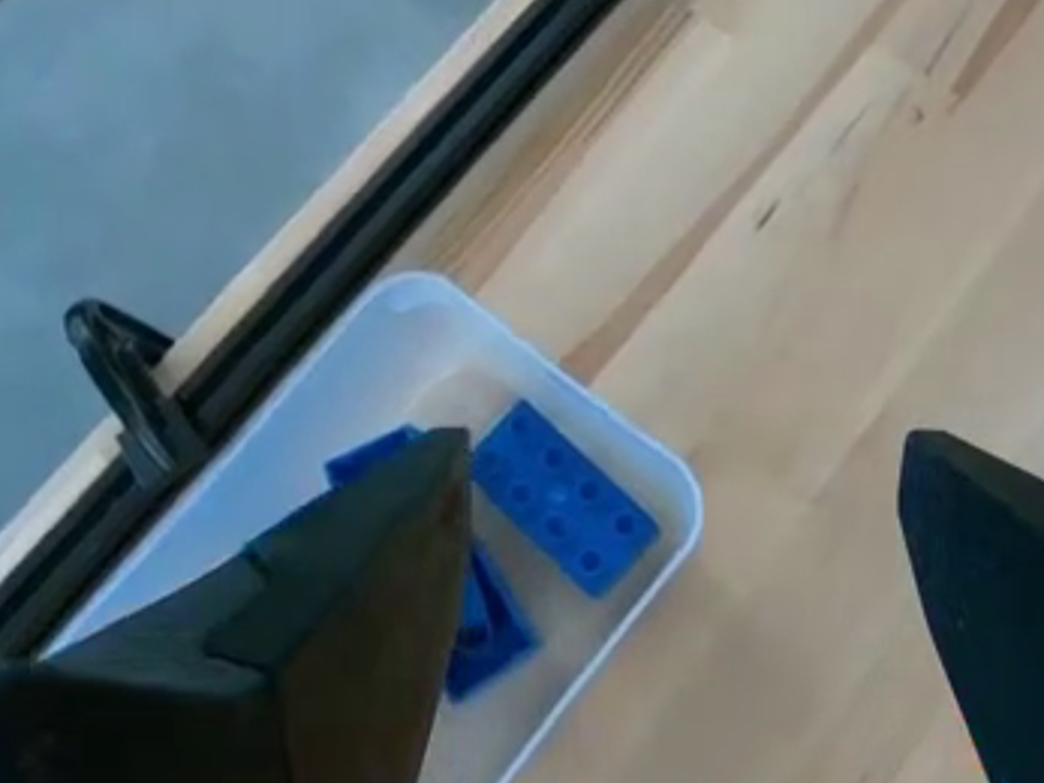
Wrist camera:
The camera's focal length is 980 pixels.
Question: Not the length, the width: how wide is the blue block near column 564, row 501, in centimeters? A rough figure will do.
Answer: approximately 3 cm

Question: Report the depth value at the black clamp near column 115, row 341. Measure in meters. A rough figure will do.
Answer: approximately 0.35 m

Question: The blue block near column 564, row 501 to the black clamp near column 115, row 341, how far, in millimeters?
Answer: approximately 175 mm

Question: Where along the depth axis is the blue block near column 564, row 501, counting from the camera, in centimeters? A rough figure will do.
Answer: approximately 33 cm

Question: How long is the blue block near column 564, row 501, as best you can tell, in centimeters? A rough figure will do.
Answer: approximately 7 cm

